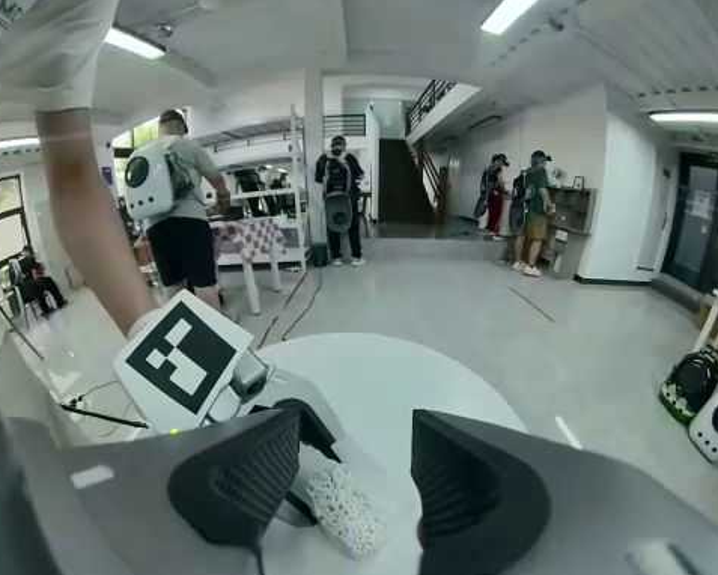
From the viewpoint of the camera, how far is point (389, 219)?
16.471ft

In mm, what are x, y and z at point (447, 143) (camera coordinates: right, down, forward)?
(2413, -3958, 5525)

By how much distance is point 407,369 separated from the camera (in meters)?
0.349

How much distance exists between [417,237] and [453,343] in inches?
91.21

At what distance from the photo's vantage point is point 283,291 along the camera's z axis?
230.7 cm

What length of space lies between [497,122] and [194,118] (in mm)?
9266

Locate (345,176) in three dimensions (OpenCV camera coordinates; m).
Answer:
(-0.160, -1.332, 2.617)

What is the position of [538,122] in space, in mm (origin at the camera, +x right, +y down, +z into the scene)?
(2933, -2772, 2770)

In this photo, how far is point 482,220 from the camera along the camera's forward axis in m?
4.081

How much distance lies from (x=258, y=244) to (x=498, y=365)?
1983 mm

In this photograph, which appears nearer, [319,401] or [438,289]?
[319,401]

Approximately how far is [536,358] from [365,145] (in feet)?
27.004

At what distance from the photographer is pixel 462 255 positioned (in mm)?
3373

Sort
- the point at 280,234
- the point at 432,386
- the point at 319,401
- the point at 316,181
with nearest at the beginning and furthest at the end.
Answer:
1. the point at 319,401
2. the point at 432,386
3. the point at 280,234
4. the point at 316,181

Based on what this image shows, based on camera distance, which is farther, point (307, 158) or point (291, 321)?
point (307, 158)

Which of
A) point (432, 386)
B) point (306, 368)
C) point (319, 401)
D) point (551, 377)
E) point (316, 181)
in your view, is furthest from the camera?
point (316, 181)

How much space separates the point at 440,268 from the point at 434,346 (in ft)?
5.548

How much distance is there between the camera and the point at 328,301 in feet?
6.831

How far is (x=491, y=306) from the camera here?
6.400 feet

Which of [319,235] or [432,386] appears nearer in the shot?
[432,386]

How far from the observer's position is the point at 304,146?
8.957ft

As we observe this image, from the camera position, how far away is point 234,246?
1564 mm

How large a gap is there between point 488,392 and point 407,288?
2088mm
